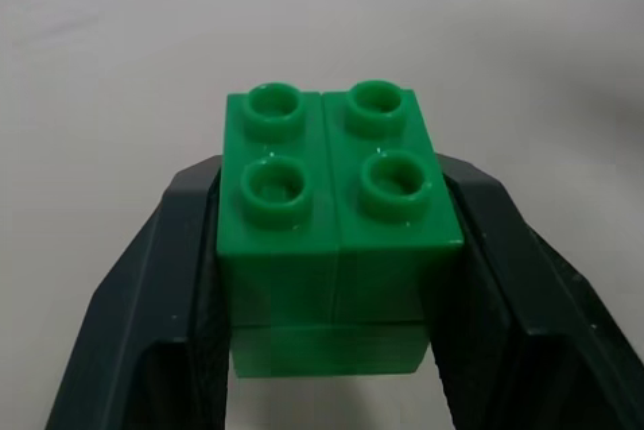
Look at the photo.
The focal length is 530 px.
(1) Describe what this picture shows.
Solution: A black gripper holds a stack of green toy building bricks above a plain, pale surface.
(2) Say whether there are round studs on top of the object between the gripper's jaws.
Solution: Yes, there are.
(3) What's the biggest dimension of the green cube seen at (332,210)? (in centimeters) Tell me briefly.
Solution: The longest visible dimension of the green cube seen at (332,210) is 5.0 centimeters.
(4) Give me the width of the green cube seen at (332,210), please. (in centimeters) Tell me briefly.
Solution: The green cube seen at (332,210) has a width of 3.1 centimeters.
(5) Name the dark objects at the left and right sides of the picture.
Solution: The gripper's jaws
